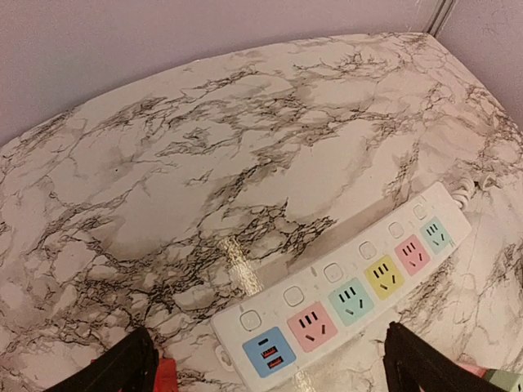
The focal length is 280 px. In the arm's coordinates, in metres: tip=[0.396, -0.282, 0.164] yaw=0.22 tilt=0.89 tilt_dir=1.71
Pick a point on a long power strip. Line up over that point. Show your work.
Long power strip: pixel (273, 334)
Going straight down, the gripper lands at: (253, 336)
Offset right in the picture ≈ 0.016 m
Offset up in the picture ≈ 0.002 m
Picture right, in the arm's axes = (cos(yaw), sin(yaw)) = (cos(0.22), sin(0.22)) = (0.976, 0.218)
Picture up, in the arm's axes = (-sin(yaw), cos(yaw)) = (-0.218, 0.976)
Move = offset right × picture right + offset up × picture up = 0.016 × (0.976, 0.218) + 0.002 × (-0.218, 0.976) = (0.015, 0.005) m
New position = tip + move = (0.396, -0.282) + (0.015, 0.005) = (0.411, -0.277) m
Distance to move = √(0.015² + 0.005²) = 0.016 m
Already lined up (within 0.02 m)? 0.016 < 0.02, so yes
